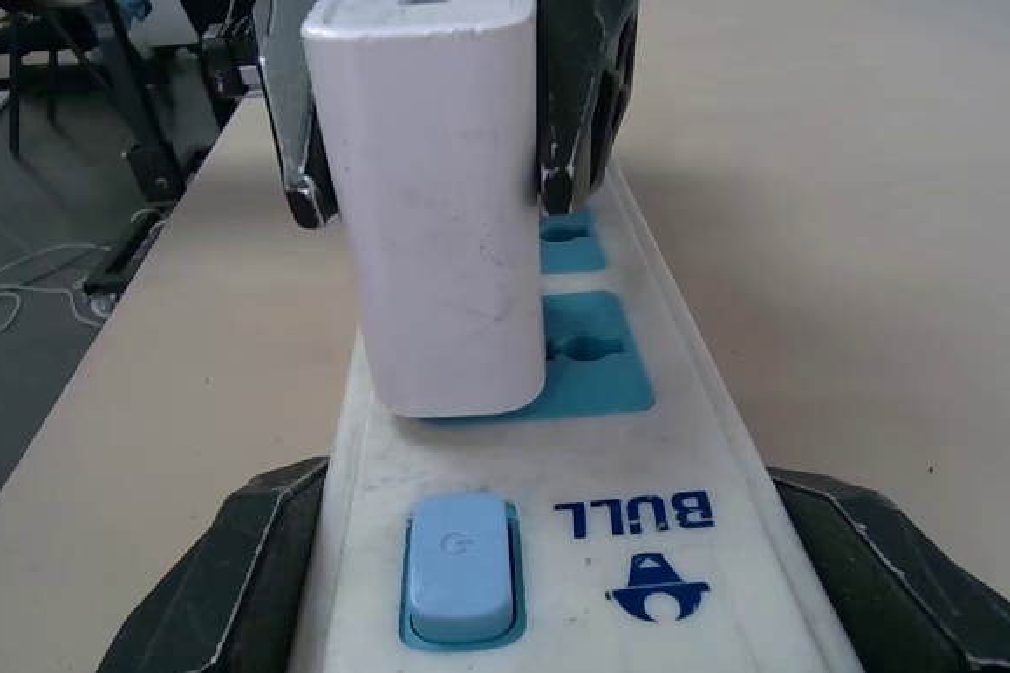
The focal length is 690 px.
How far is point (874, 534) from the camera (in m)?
0.070
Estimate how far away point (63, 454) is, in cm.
14.9
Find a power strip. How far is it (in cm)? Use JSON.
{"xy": [550, 525], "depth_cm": 7.8}
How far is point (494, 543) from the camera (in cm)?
7.2
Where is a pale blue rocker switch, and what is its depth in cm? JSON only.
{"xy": [461, 565], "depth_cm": 7.0}
